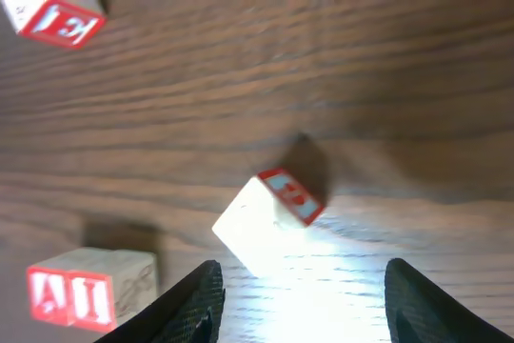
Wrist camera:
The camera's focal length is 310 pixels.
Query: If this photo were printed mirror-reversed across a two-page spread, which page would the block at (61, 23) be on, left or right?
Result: right
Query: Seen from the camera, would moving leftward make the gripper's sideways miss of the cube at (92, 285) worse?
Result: no
